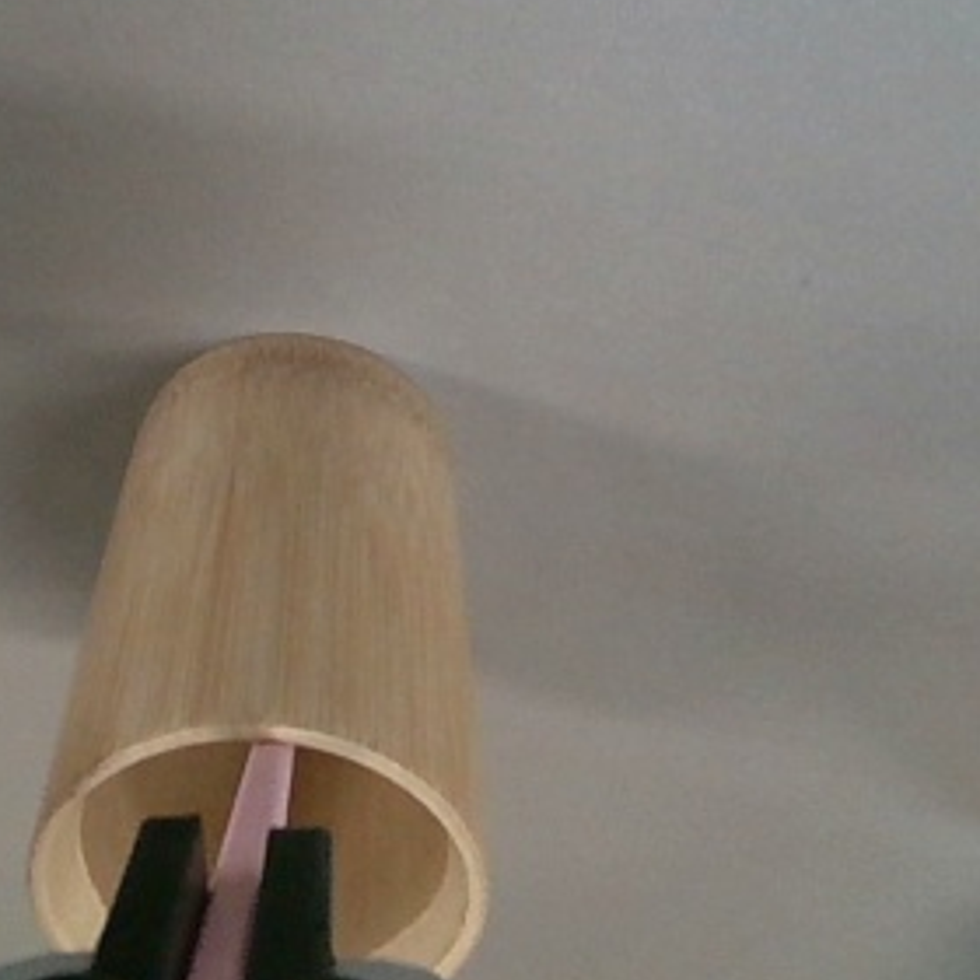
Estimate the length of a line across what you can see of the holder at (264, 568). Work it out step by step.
Real span ~ 6.8 cm
Edges: (85, 636), (469, 659)
Span in the image = sqrt((469 - 85)**2 + (659 - 636)**2) = 385 px
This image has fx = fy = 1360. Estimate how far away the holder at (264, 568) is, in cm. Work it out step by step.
Distance = focal length * real span / span in the image = 1360 * 6.8 / 385 = 24.0 cm
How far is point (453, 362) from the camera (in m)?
0.31
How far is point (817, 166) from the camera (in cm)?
28.4
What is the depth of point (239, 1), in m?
0.27
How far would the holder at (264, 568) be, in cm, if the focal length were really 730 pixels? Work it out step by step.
Distance = focal length * real span / span in the image = 730 * 6.8 / 385 = 12.9 cm
